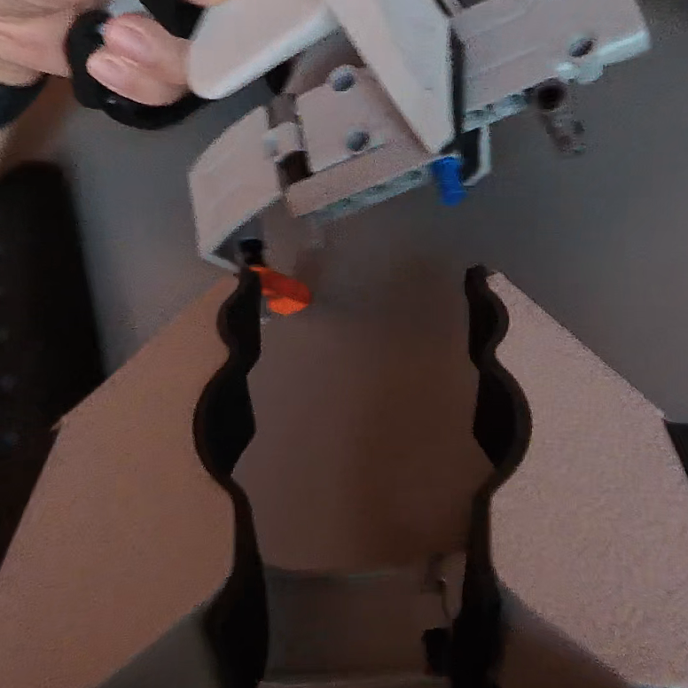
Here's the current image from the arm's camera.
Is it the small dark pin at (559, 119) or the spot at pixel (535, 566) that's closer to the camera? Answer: the spot at pixel (535, 566)
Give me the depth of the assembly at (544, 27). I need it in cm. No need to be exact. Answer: 14 centimeters
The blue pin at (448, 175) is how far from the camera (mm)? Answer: 145 millimeters
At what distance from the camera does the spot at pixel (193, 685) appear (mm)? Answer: 71 millimeters
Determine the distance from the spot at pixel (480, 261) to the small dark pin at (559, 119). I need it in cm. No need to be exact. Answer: 5 centimeters
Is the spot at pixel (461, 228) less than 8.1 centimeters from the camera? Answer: no
